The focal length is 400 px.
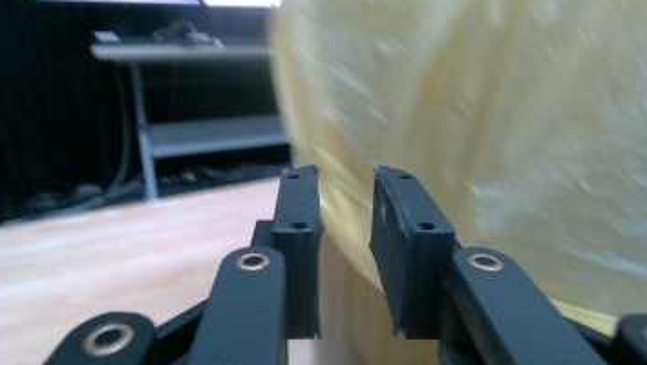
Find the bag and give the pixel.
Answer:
(512,115)

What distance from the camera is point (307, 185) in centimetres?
10.4

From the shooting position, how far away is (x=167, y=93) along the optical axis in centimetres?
181.1

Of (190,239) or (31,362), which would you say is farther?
(190,239)

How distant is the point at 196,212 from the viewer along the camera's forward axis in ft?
1.599

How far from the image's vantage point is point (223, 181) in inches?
81.32

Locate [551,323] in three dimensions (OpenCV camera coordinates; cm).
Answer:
(3.1, 2.0, 5.6)

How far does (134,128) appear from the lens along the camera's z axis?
180.6cm

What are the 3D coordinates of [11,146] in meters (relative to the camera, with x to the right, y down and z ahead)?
(-1.370, -0.157, 1.669)

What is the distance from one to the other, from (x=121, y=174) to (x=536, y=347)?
204.9cm

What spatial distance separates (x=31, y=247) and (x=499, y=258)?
0.474 m

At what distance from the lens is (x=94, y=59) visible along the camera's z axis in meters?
1.678

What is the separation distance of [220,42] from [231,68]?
357mm

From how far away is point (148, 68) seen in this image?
1.713 metres

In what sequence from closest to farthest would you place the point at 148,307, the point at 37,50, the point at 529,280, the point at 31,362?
the point at 529,280 < the point at 31,362 < the point at 148,307 < the point at 37,50

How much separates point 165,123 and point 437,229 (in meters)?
1.908

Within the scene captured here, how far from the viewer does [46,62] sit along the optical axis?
5.352 feet

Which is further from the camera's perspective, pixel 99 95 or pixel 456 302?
pixel 99 95
